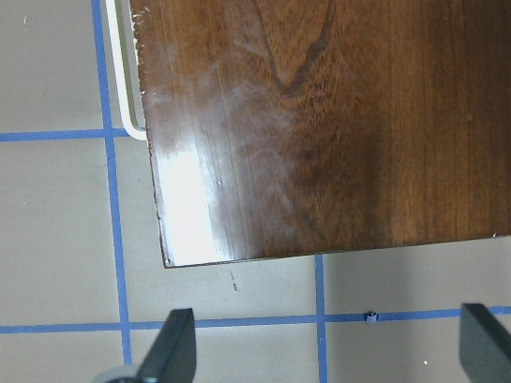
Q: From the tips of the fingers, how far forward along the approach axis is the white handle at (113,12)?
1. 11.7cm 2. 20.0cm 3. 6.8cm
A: 2.
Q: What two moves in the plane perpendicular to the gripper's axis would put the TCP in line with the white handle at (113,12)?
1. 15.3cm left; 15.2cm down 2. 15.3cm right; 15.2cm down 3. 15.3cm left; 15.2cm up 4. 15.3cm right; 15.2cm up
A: 3.
